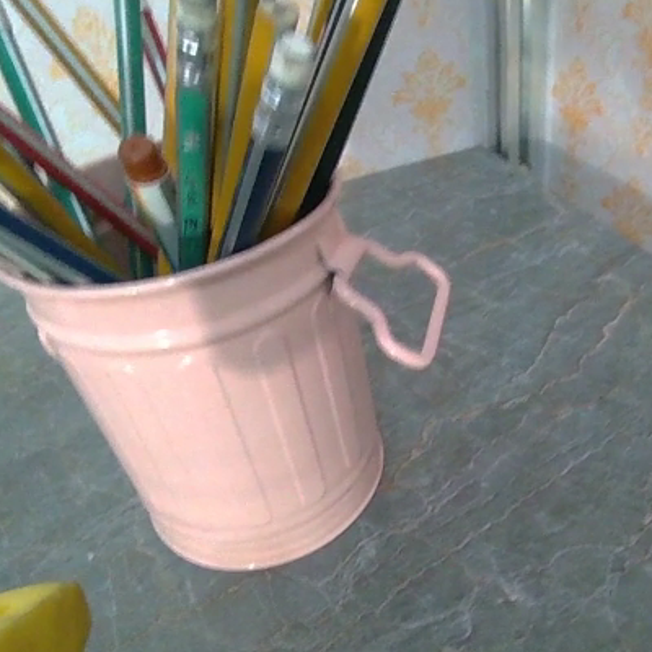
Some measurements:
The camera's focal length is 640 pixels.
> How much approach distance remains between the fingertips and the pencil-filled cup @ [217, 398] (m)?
About 0.079 meters, forward only.
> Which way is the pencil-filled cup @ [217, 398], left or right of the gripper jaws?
I'm going with left.
